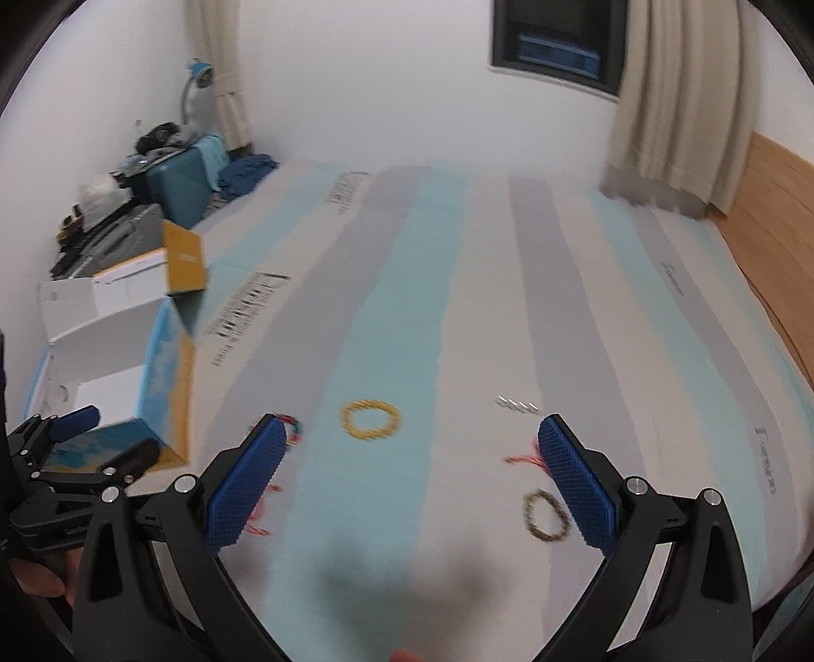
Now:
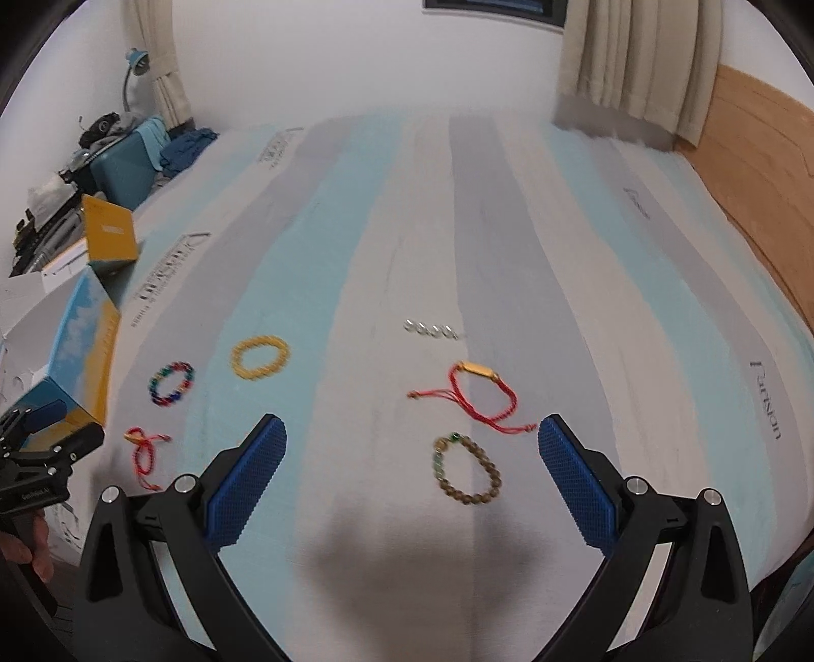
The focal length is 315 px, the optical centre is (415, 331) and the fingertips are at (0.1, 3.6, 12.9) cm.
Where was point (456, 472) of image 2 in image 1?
[540, 519]
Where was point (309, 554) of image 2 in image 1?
[430, 585]
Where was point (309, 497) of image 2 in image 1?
[429, 540]
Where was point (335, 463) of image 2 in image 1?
[450, 513]
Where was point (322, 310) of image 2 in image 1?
[424, 380]
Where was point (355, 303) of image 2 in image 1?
[453, 376]
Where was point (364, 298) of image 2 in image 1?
[460, 371]
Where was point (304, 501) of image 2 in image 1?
[425, 544]
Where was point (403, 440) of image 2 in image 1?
[501, 495]
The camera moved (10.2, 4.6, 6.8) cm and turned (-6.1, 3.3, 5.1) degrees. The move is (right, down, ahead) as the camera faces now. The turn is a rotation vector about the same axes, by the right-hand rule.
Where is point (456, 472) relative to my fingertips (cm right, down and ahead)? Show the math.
Match in image 1: (540, 519)
Lens distortion: too large to triangulate
Depth by eye ≈ 24.0 cm
Right of the camera ≈ 3.4 cm
Down from the camera ≈ 11.7 cm
Offset = (right, down, depth) - fingertips = (3.4, 11.7, 24.0) - (0.1, 3.6, 12.9) = (3.3, 8.1, 11.1) cm
Would closing now pinch that exact spot? no
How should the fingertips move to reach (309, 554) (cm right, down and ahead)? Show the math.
Match in image 1: (430, 585)
Lens distortion: too large to triangulate
Depth by eye ≈ 19.4 cm
Right of the camera ≈ -8.5 cm
Down from the camera ≈ 17.8 cm
Offset = (right, down, depth) - fingertips = (-8.5, 17.8, 19.4) - (0.1, 3.6, 12.9) = (-8.6, 14.2, 6.5) cm
Would closing now pinch that exact spot? no
